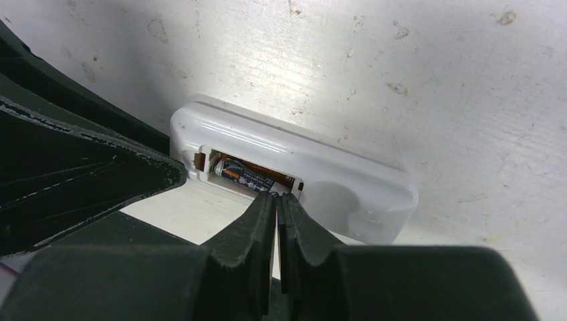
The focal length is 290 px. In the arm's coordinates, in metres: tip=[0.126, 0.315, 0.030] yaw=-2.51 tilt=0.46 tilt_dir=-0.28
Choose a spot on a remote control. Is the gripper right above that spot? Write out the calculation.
Remote control: pixel (293, 170)
Where the gripper would land: (275, 195)
Gap right in the image: about 0.009 m
Gap up in the image: about 0.016 m
Image right, in the arm's axes = (cos(yaw), sin(yaw)) = (cos(-2.51), sin(-2.51)) = (-0.807, -0.590)
Image up, in the arm's axes = (-sin(yaw), cos(yaw)) = (0.590, -0.807)
Move = gap right * image right + gap up * image up = 0.009 * (-0.807, -0.590) + 0.016 * (0.590, -0.807) = (0.002, -0.018) m
Target = tip + move = (0.126, 0.315) + (0.002, -0.018) = (0.128, 0.297) m
Distance to move = sqrt(0.002^2 + (-0.018)^2) = 0.018 m
Lined up (within 0.02 m)? 0.018 < 0.02, so yes
